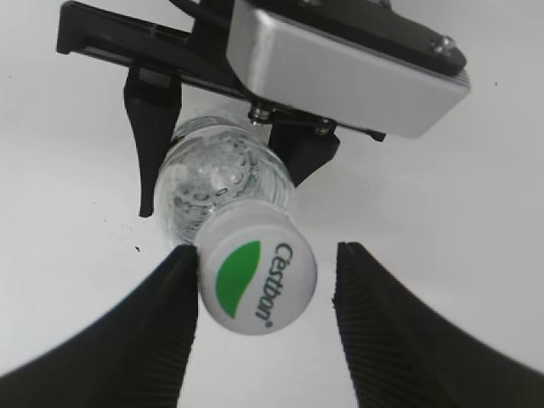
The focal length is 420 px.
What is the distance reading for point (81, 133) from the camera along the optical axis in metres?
0.25

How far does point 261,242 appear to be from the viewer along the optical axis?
3.93 inches

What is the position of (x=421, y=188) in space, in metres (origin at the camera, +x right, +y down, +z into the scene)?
(0.103, 0.000, 0.292)

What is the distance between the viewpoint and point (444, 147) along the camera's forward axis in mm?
289

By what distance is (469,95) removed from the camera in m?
0.28

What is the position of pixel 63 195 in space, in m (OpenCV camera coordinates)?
(-0.130, 0.005, 0.259)

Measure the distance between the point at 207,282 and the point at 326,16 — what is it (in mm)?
72

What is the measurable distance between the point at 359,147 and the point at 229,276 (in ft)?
0.65

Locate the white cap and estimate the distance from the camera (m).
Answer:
(257,270), 0.101 m

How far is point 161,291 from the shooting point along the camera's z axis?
0.09 m

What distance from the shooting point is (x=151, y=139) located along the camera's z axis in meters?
0.18

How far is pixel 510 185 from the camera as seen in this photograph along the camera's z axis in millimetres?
302

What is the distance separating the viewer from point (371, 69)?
0.363ft

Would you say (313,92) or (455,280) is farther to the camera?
(455,280)

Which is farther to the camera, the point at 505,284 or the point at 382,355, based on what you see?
the point at 505,284

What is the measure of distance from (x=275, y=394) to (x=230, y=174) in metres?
0.22

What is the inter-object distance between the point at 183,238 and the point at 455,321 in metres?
0.25

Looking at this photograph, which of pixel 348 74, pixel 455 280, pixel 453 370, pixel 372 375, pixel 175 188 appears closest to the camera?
pixel 453 370
